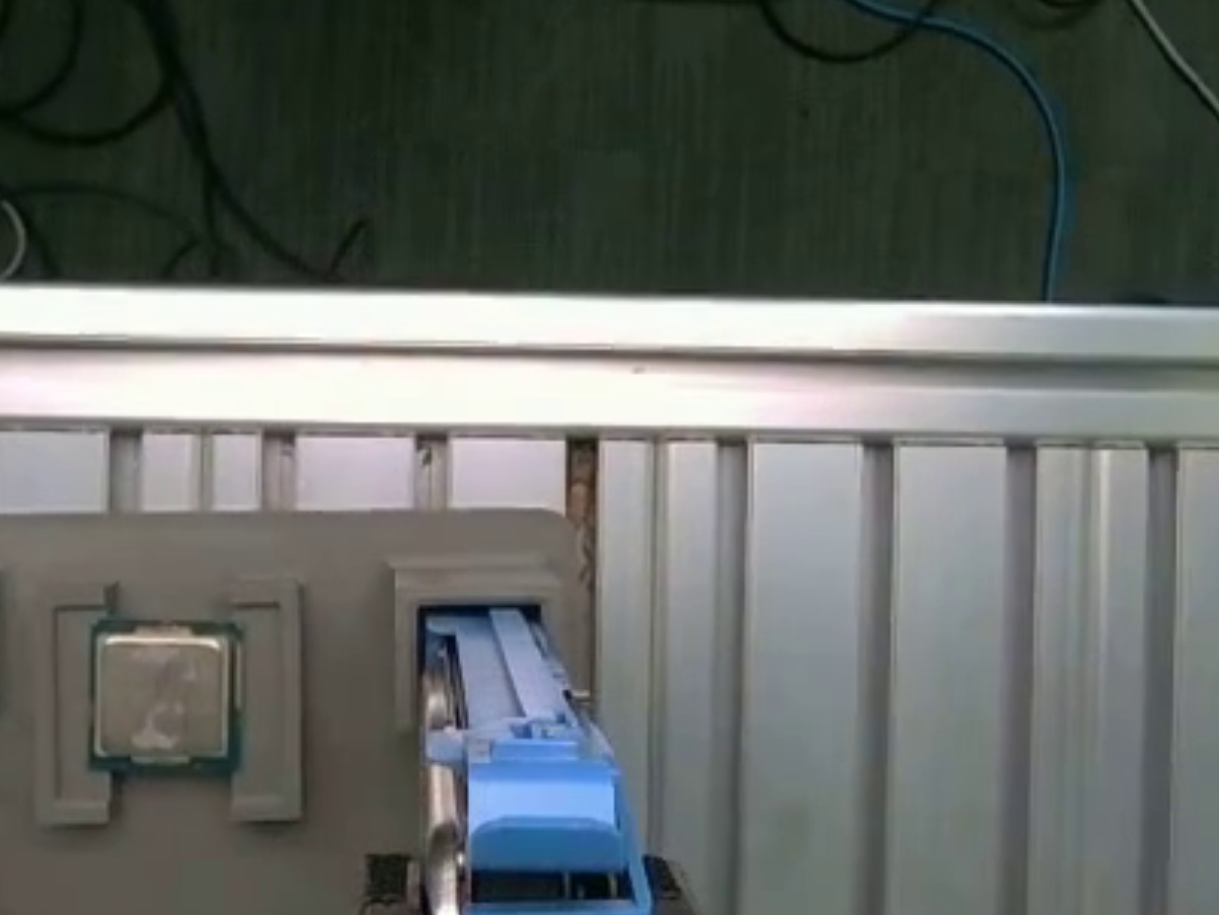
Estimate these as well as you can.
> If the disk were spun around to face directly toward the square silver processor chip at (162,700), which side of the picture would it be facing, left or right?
left
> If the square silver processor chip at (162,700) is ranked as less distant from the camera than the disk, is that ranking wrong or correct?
wrong
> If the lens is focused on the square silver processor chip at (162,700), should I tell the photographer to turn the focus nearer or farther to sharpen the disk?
nearer
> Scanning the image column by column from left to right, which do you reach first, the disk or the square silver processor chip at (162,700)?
the square silver processor chip
